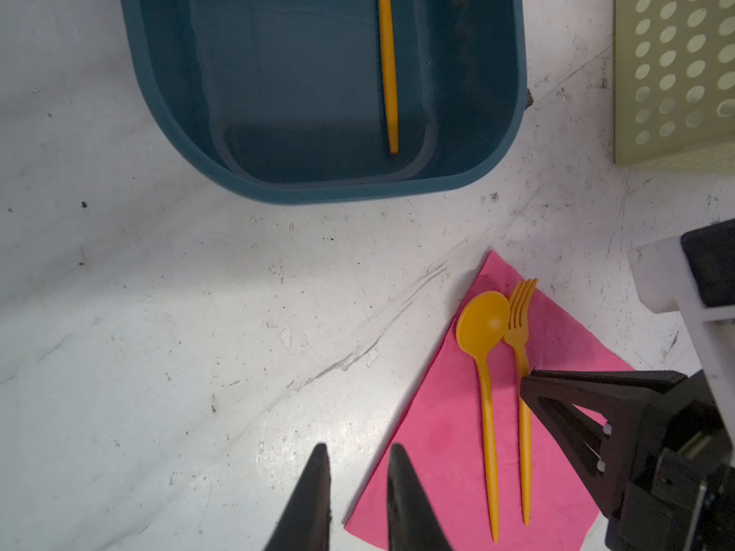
I need the approach-axis distance from the fingertips to the knife. (Unit: cm)
16.5 cm
From the fingertips, how would one move along the gripper's axes to arrive at the blue tub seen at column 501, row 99 (cm)?
7.1 cm to the right, 9.2 cm up, 11.8 cm forward
Tell me the sideways distance I'd have to cover to line up with the orange spoon. (Unit: cm)
8.5 cm to the right
Distance from the jaw tips to the orange spoon along the approach axis (cm)?
11.8 cm
Distance and direction, both horizontal and vertical, from the gripper's aim to the knife (cm)?
1.9 cm to the right, 10.5 cm up
